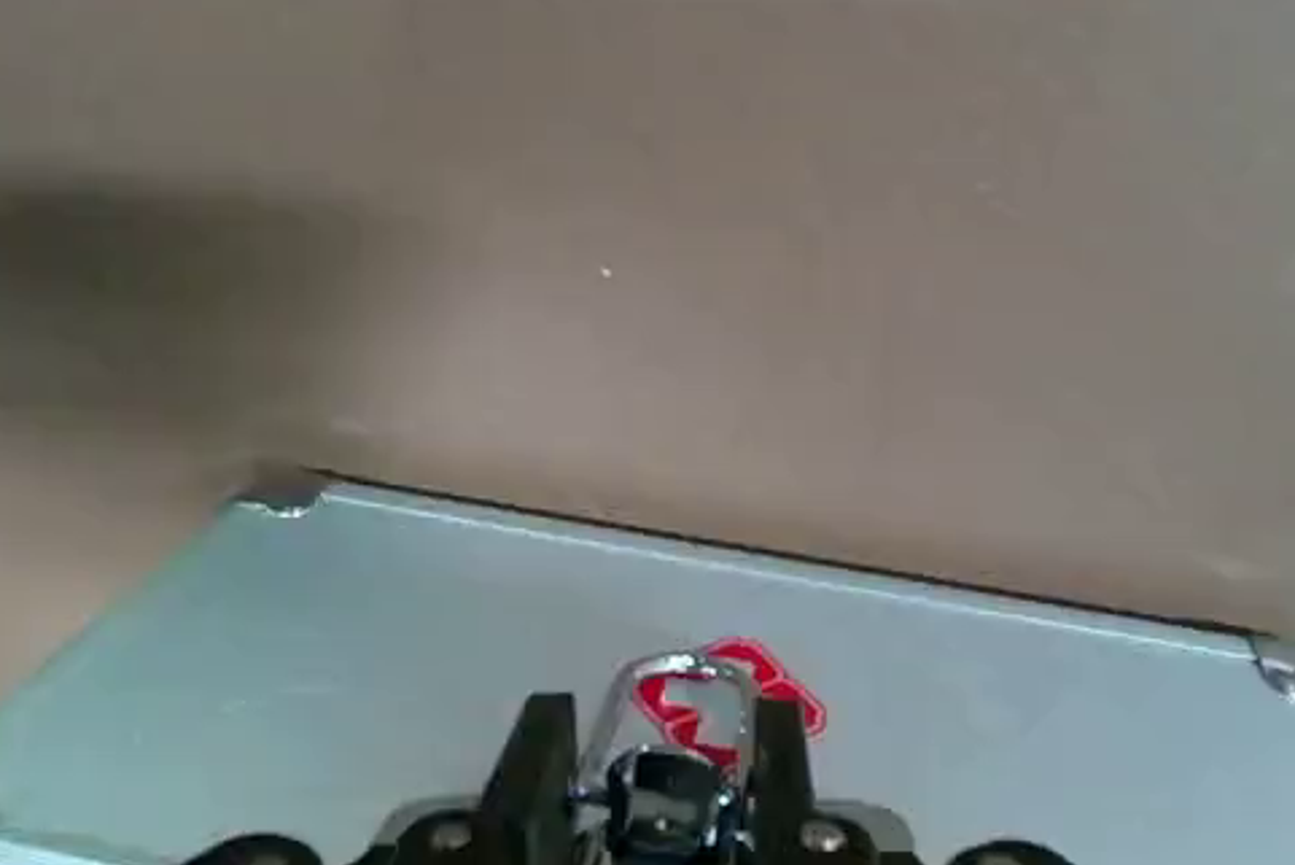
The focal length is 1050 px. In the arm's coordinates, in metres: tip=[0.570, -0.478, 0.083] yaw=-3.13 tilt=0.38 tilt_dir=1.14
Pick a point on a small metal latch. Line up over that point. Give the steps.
Small metal latch: at (650, 817)
Spot straight below the gripper: (668, 752)
Offset right in the picture ≈ 0.001 m
Offset up in the picture ≈ 0.003 m
Picture right, in the arm's axes = (cos(yaw), sin(yaw)) = (cos(-3.13), sin(-3.13)) = (-1.000, -0.012)
Picture up, in the arm's axes = (-sin(yaw), cos(yaw)) = (0.012, -1.000)
Move = offset right · picture right + offset up · picture up = 0.001 · (-1.000, -0.012) + 0.003 · (0.012, -1.000) = (-0.001, -0.003) m
New position = tip + move = (0.570, -0.478) + (-0.001, -0.003) = (0.569, -0.481) m
Length of the move = √((-0.001)² + (-0.003)²) = 0.003 m
Already lined up (within 0.02 m)? 0.003 < 0.02, so yes
